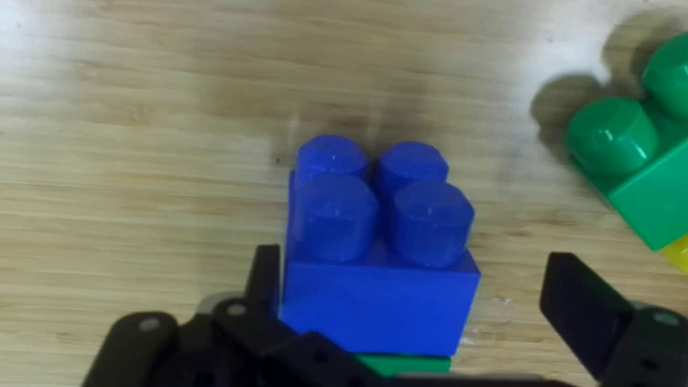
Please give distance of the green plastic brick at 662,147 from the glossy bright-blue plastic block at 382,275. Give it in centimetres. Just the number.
11.1
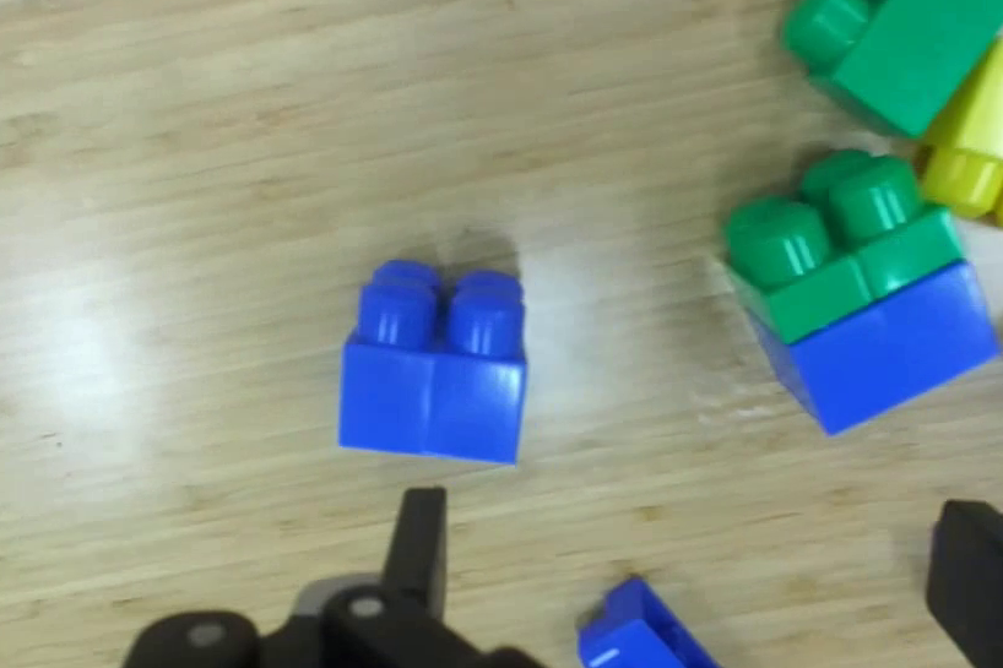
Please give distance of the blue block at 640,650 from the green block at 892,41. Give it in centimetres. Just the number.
25.2
